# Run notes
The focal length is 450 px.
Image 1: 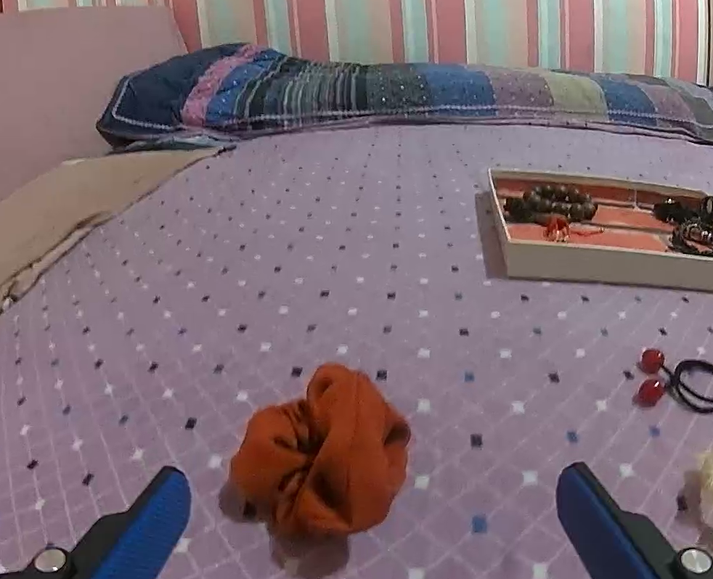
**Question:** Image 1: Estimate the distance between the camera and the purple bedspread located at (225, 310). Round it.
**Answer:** 36 cm.

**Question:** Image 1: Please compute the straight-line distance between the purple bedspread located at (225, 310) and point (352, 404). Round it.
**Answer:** 23 cm.

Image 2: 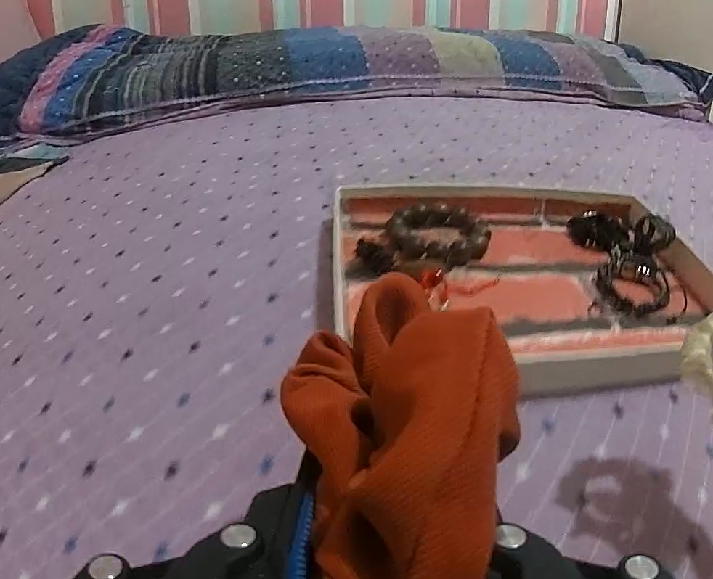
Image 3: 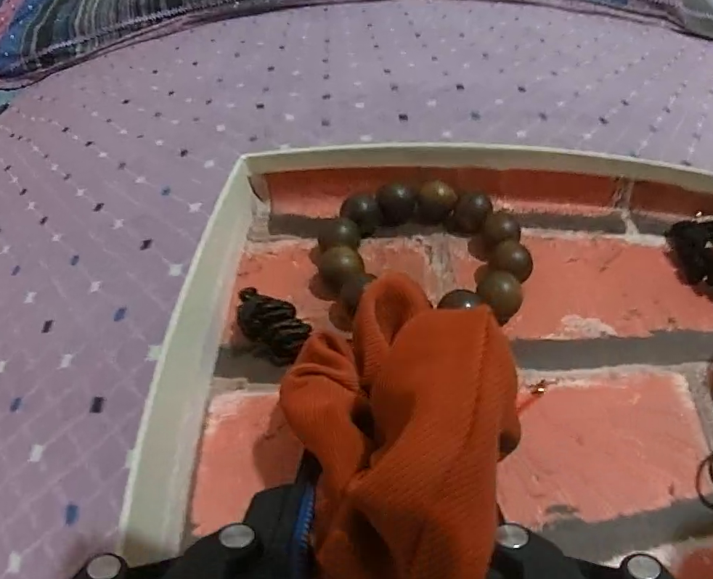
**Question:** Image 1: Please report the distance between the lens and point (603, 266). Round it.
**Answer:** 35 cm.

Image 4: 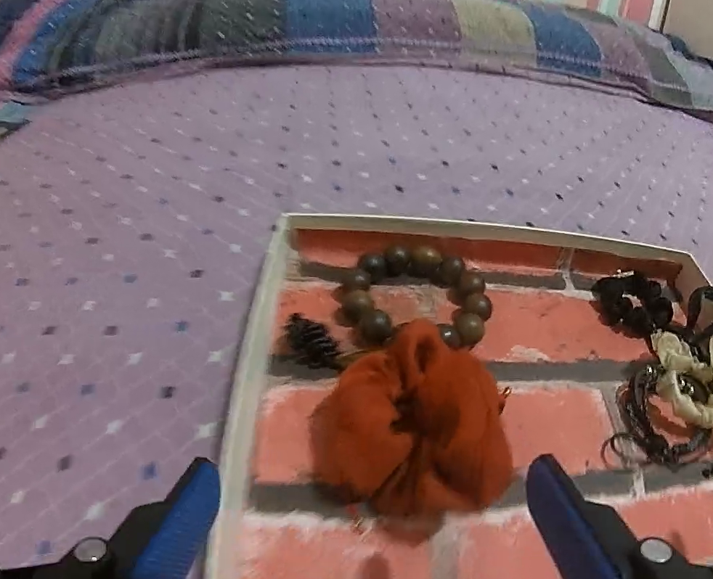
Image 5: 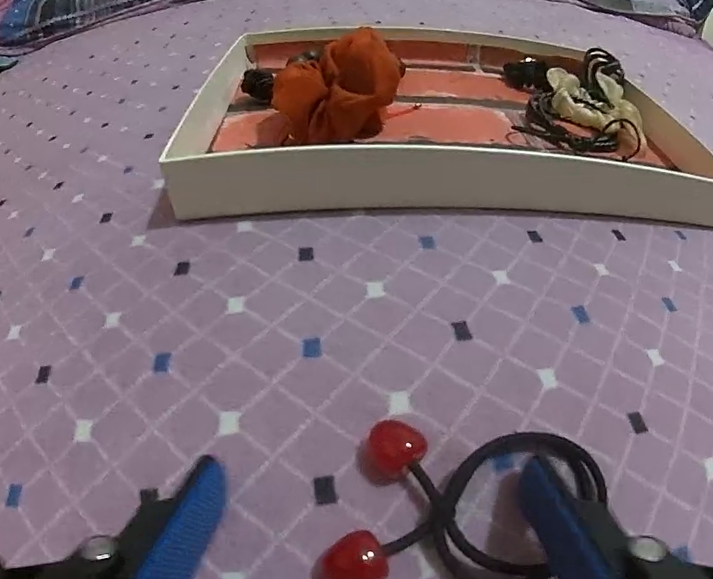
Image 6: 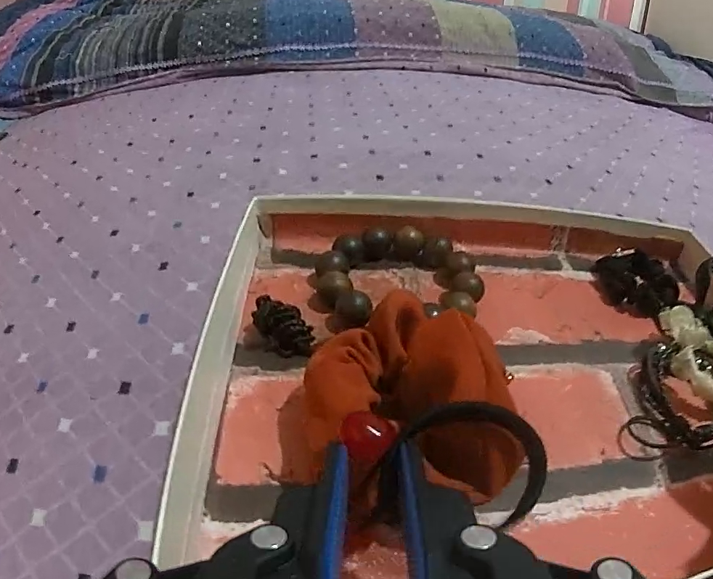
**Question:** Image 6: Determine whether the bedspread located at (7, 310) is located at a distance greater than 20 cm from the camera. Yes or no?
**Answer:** Yes.

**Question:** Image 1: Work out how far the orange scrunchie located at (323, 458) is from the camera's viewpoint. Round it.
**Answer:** 15 cm.

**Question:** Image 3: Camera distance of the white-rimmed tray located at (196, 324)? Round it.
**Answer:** 16 cm.

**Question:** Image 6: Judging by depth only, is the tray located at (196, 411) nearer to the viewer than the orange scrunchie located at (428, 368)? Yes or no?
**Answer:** No.

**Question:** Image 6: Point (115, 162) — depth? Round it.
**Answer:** 42 cm.

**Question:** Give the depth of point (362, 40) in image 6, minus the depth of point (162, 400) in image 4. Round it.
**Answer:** 51 cm.

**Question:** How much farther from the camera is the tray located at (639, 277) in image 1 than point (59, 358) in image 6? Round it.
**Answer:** 13 cm.

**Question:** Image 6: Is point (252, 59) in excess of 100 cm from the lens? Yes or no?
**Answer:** No.

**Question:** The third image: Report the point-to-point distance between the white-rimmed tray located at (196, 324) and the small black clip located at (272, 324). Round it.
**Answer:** 3 cm.

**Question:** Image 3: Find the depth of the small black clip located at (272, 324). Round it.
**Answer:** 16 cm.

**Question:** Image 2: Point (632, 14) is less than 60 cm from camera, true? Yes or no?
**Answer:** No.

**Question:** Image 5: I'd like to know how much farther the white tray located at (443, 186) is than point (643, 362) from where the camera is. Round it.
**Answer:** 5 cm.

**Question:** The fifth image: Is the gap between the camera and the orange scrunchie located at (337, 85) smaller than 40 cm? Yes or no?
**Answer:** Yes.

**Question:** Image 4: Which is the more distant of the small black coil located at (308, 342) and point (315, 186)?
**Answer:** Point (315, 186).

